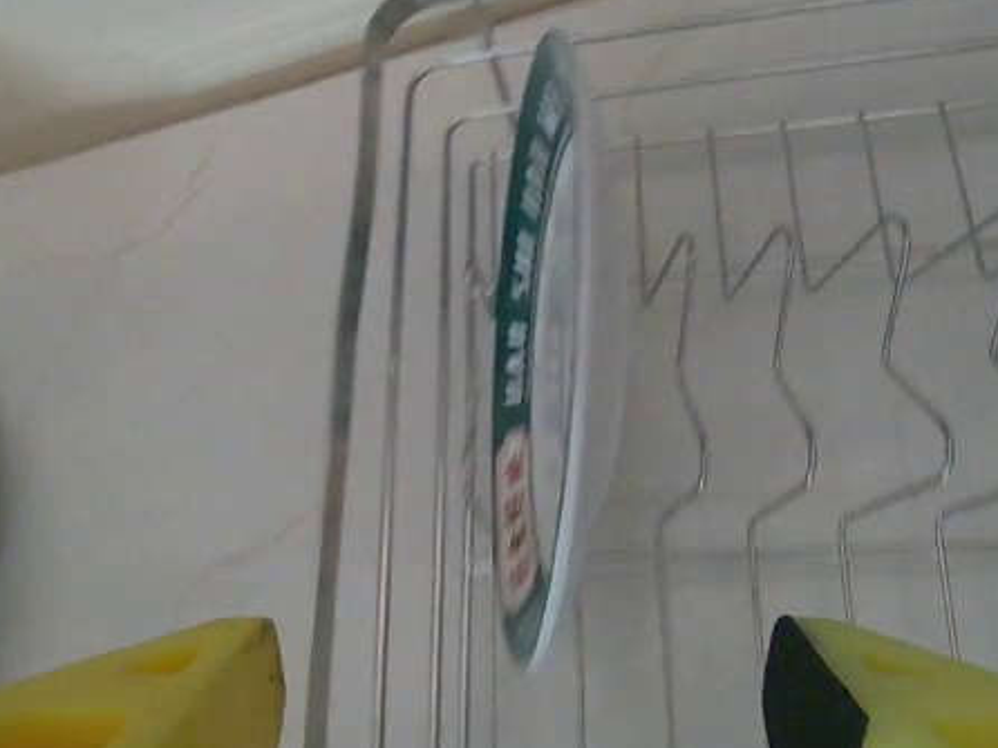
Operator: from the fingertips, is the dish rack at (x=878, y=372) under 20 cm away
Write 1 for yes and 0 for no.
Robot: 0
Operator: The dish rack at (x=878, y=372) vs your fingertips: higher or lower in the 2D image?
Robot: higher
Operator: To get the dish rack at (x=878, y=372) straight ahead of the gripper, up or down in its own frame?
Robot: down
